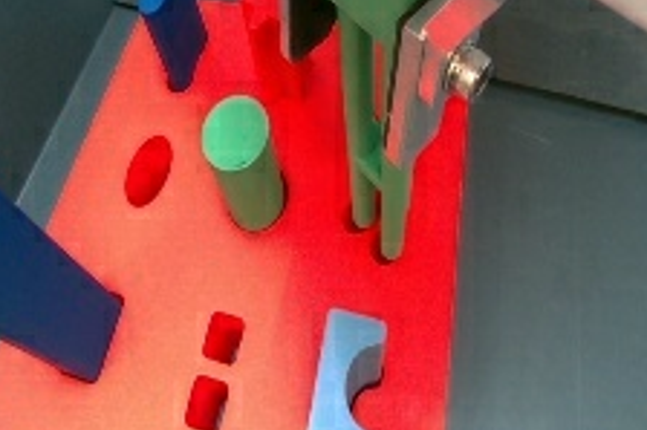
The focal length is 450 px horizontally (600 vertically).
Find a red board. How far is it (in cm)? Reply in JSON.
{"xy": [177, 258], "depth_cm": 24.7}
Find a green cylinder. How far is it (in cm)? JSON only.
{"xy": [235, 137], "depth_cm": 21.4}
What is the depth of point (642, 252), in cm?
28.2
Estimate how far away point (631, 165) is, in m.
0.30
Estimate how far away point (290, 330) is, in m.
0.23
